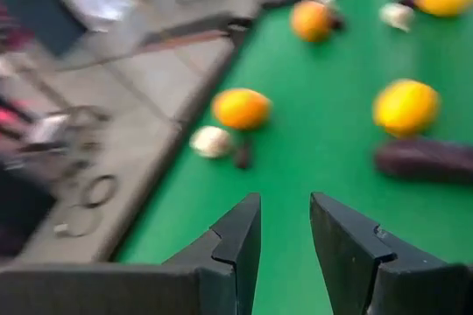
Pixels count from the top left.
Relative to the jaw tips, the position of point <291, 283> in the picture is lower.
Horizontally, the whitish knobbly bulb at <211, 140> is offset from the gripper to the left.
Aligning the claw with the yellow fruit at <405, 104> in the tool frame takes 139 millimeters to the right and 10 millimeters up.
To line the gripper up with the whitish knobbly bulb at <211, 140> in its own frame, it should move 80 millimeters to the left and 53 millimeters down.
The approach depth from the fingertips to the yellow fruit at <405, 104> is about 201 millimeters.
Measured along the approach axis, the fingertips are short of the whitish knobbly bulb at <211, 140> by 281 millimeters.
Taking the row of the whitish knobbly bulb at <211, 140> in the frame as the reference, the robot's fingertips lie below it.
